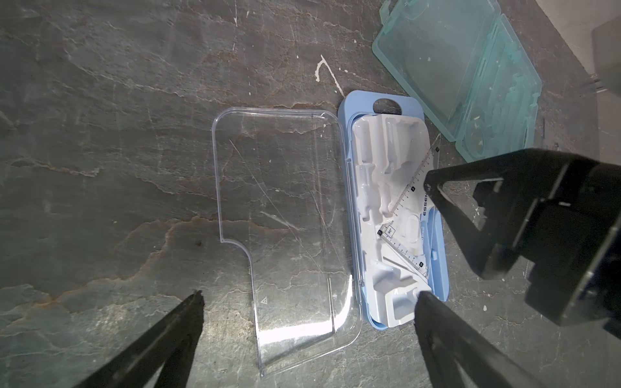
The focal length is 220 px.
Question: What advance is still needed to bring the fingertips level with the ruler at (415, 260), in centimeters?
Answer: The axial distance from the jaws to the ruler at (415, 260) is 9 cm.

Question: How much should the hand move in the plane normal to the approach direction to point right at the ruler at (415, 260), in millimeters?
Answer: To line the gripper up with the ruler at (415, 260) in its own frame, it should move 101 mm to the right and 66 mm down.

